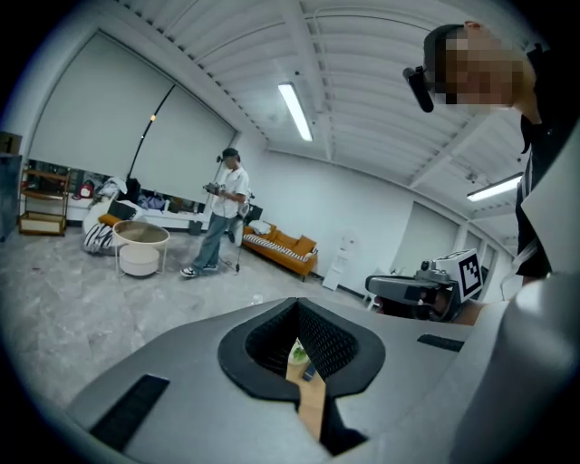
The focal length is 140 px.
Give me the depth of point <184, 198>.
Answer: Approximately 2.31 meters.
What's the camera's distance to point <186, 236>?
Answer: Approximately 2.23 meters.
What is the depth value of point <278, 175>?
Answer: Approximately 3.40 meters.
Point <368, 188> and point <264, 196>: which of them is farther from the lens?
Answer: Point <264, 196>.
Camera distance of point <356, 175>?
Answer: Approximately 2.80 meters.
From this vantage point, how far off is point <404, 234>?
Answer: Approximately 2.48 meters.
